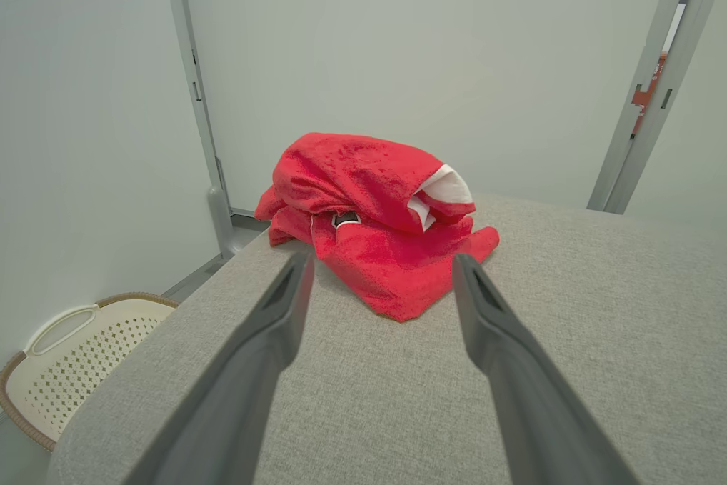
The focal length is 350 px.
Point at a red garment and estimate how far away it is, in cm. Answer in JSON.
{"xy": [389, 247], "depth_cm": 30.3}
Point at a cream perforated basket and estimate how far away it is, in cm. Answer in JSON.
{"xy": [53, 373], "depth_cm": 51.3}
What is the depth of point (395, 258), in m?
0.30
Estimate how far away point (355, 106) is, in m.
0.78
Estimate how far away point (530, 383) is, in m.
0.07
